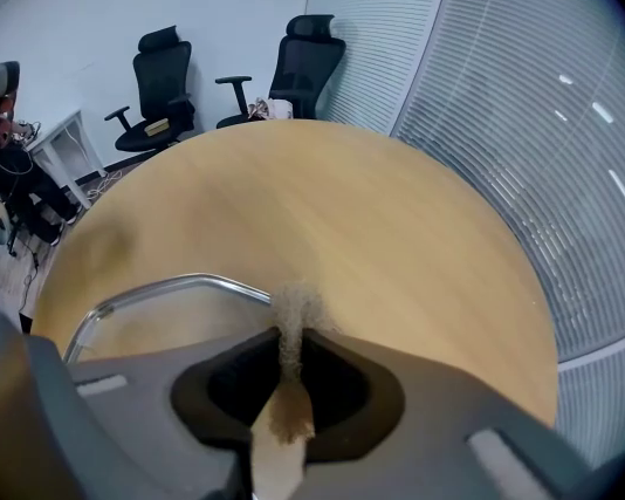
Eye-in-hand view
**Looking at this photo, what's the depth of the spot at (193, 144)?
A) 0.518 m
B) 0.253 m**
B) 0.253 m

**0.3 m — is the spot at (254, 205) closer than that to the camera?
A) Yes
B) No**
A) Yes

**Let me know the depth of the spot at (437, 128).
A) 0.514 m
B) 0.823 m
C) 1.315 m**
A) 0.514 m

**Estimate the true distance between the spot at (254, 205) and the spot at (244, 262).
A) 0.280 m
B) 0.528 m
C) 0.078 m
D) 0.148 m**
C) 0.078 m

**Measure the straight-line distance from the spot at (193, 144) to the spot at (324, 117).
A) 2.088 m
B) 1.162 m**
B) 1.162 m

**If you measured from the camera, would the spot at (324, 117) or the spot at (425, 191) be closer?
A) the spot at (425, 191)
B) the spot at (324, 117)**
A) the spot at (425, 191)

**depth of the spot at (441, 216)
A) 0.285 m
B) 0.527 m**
A) 0.285 m

